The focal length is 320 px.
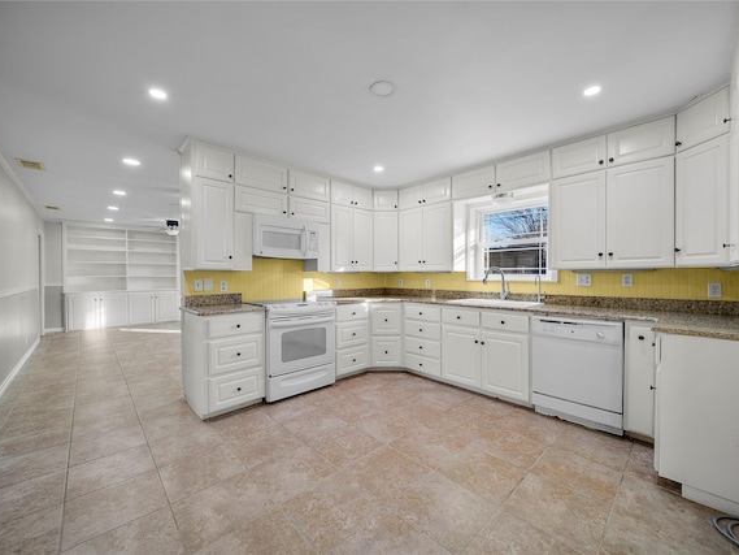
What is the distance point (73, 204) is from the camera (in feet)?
18.5

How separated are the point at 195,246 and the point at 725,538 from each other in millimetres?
3873

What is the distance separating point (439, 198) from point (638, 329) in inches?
96.0

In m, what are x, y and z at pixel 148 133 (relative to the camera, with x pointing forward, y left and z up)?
(2.87, 1.95, 1.28)

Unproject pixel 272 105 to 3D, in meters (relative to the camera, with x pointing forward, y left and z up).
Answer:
(2.41, 0.73, 1.29)

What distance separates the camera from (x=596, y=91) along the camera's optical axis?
215cm

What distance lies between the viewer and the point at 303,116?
8.38ft

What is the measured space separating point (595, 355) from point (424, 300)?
5.86 ft

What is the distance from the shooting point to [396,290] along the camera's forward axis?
15.9 feet

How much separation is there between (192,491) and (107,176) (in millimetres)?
4085

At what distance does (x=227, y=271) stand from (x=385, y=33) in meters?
2.67

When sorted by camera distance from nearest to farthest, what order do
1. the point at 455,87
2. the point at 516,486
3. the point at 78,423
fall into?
the point at 516,486
the point at 455,87
the point at 78,423

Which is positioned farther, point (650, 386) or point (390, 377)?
point (390, 377)

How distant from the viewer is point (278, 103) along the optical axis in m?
2.38

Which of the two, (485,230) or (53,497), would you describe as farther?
(485,230)

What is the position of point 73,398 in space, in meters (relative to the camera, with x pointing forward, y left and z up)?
(3.29, 2.99, -1.22)

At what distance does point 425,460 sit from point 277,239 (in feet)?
8.24

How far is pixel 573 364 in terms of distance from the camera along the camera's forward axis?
2.54 meters

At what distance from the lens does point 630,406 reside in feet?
7.46

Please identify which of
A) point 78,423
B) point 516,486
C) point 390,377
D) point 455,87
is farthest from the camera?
point 390,377

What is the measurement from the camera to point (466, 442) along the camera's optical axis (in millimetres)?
2302

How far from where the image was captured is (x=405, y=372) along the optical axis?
13.0ft

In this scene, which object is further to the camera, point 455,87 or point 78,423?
point 78,423
